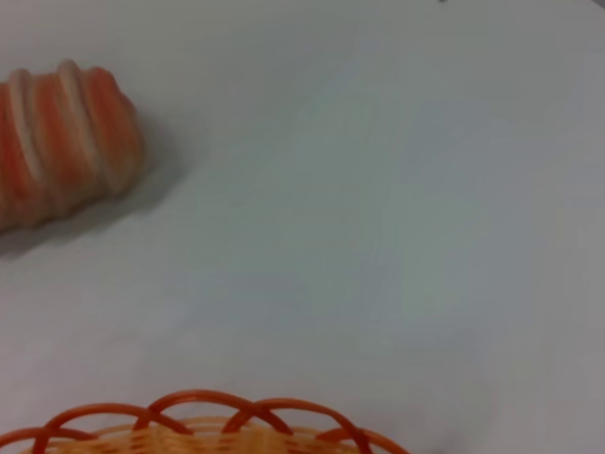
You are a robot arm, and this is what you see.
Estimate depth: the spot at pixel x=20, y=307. 252 millimetres.
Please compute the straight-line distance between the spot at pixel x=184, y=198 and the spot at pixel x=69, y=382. 89 millimetres.
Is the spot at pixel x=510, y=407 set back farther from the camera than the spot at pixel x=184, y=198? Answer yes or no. No.
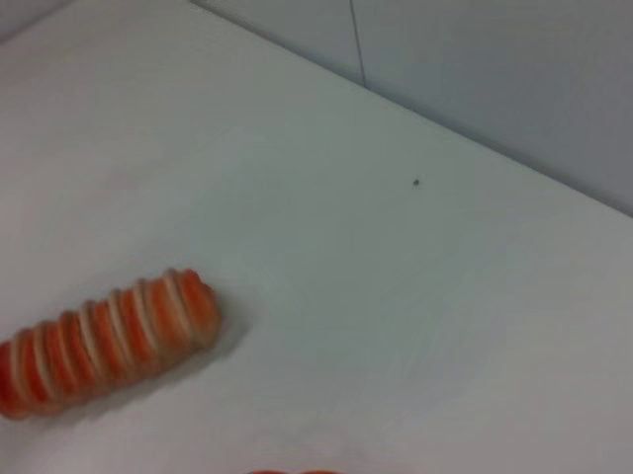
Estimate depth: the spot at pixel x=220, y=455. 346 millimetres.
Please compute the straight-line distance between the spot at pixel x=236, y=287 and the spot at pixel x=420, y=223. 136 millimetres.
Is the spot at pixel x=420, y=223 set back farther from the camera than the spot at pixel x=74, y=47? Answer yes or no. No.
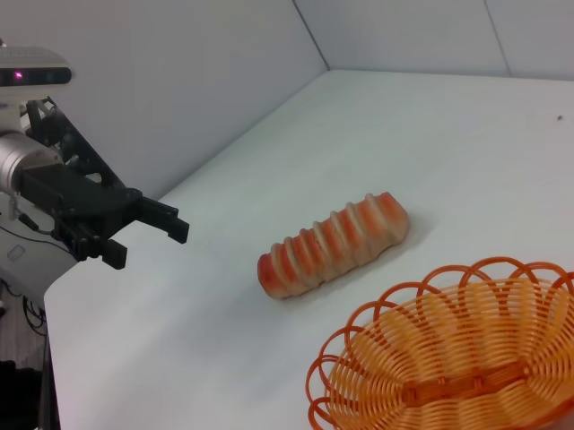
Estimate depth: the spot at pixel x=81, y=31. 806 millimetres.
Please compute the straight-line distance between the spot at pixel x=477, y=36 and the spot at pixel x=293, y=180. 275 millimetres.
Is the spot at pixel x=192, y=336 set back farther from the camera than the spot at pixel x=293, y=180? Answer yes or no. No.
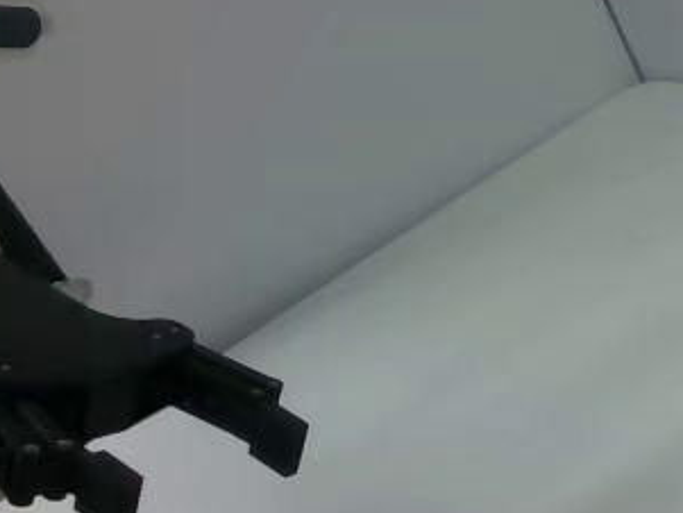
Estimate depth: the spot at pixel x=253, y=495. 713 millimetres.
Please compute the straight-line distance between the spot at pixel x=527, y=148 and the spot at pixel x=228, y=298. 236 millimetres.
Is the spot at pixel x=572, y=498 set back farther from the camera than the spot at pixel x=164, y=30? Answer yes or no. No.
